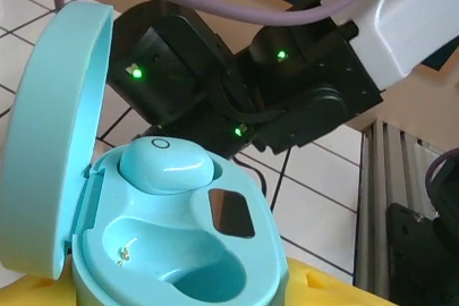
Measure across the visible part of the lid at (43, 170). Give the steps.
Actual size ≈ 5.3 cm
Edge pixels: (24, 272), (76, 1)
Apparent size = √((76 − 24)² + (272 − 1)²) = 276 px
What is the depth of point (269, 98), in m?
0.281
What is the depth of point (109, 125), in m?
0.516
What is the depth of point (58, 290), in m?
0.078
